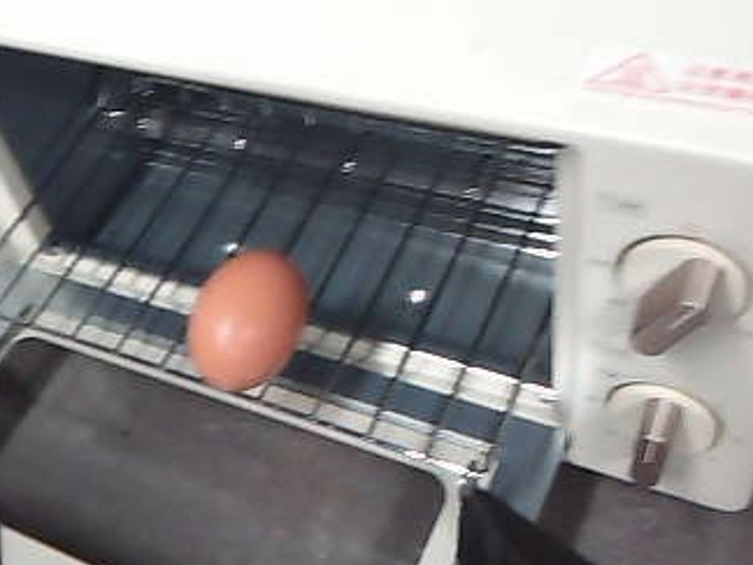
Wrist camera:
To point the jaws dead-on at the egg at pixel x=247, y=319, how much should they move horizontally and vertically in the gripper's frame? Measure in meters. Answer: It's 0.007 m to the right and 0.092 m down.
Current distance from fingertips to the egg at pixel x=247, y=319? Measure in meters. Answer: My estimate: 0.286 m.
